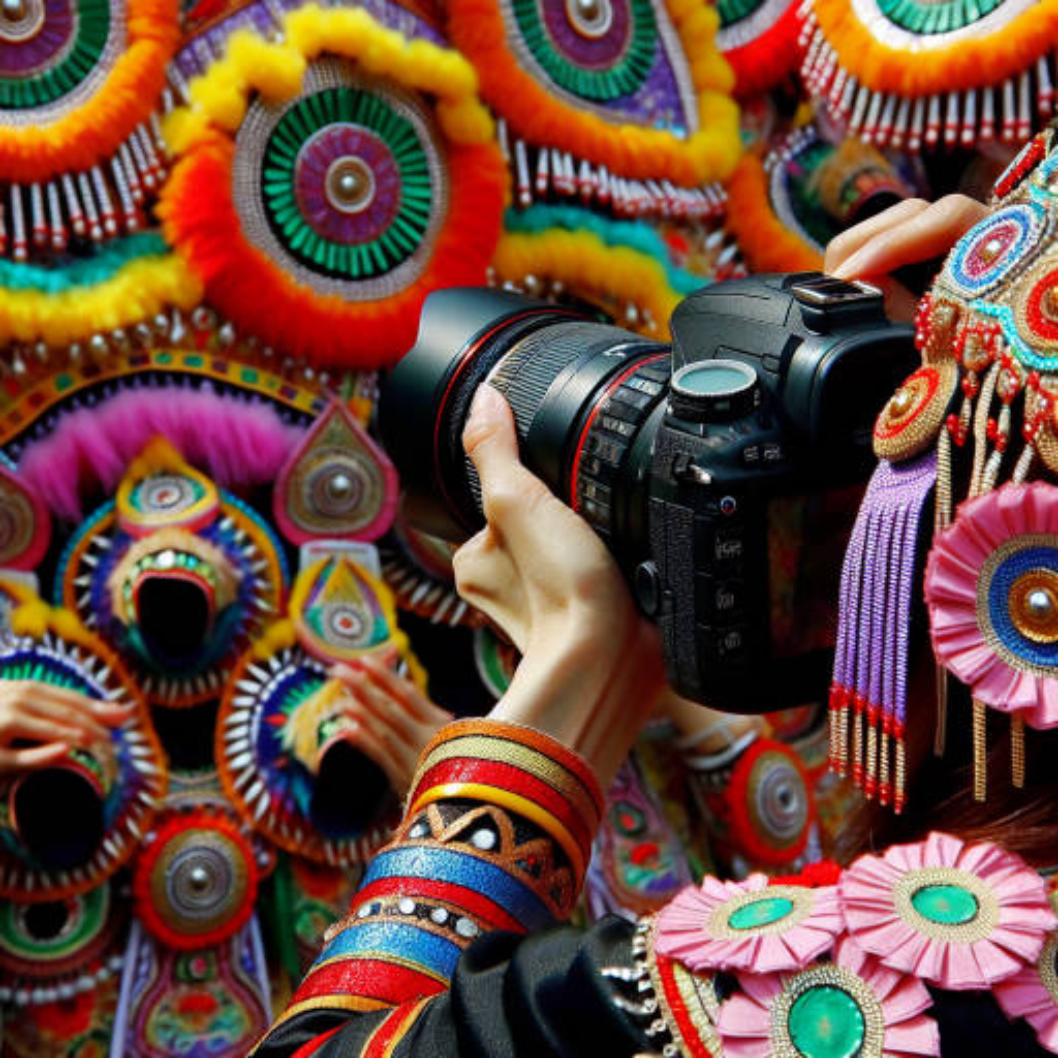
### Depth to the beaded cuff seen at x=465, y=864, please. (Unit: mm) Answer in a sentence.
The distance from the camera to the beaded cuff seen at x=465, y=864 is 985 mm.

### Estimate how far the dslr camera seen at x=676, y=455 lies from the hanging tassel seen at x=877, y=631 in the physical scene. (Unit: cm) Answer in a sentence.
The Euclidean distance from the hanging tassel seen at x=877, y=631 to the dslr camera seen at x=676, y=455 measures 11.9 cm.

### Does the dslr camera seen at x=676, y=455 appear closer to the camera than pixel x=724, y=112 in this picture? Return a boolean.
True

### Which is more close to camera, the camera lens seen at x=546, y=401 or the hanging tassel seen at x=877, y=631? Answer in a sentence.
Of the camera lens seen at x=546, y=401 and the hanging tassel seen at x=877, y=631, the camera is closer to the hanging tassel.

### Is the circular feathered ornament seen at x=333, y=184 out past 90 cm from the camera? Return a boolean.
True

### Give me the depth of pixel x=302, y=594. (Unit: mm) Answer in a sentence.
The z-distance from the camera to pixel x=302, y=594 is 1597 mm.

